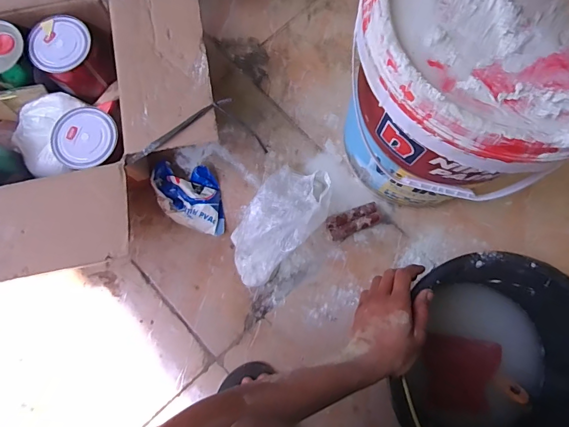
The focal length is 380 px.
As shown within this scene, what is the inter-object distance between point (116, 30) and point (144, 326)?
50.4 centimetres

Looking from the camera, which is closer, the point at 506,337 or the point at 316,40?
the point at 506,337

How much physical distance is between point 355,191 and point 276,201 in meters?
0.162

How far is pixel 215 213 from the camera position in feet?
2.264

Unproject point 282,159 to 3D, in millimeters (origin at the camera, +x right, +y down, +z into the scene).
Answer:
(-3, -103, 730)

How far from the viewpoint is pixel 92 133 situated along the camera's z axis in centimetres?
60.8

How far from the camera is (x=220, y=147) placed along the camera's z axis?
2.425 ft

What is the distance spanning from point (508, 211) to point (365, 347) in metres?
0.415

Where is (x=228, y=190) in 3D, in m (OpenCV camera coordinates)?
(-0.106, -0.044, 0.721)

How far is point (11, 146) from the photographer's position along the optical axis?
0.671 meters

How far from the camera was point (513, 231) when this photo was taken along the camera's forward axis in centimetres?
68.0

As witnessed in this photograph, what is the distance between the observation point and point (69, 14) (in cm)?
63.9

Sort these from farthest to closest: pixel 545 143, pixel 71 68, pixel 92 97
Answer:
pixel 92 97 > pixel 71 68 > pixel 545 143

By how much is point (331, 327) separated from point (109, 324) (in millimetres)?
398

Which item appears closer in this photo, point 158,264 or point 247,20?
point 158,264

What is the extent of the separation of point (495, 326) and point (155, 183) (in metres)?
0.612

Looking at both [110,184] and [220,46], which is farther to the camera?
[220,46]

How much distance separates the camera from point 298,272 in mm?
690

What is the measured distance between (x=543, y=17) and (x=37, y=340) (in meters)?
0.877

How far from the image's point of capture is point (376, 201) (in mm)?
697

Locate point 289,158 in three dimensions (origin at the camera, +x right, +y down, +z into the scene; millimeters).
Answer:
(9, -105, 729)

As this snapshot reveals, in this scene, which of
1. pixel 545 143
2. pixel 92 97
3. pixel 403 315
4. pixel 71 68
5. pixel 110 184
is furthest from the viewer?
pixel 92 97

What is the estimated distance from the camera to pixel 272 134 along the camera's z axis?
0.739 m
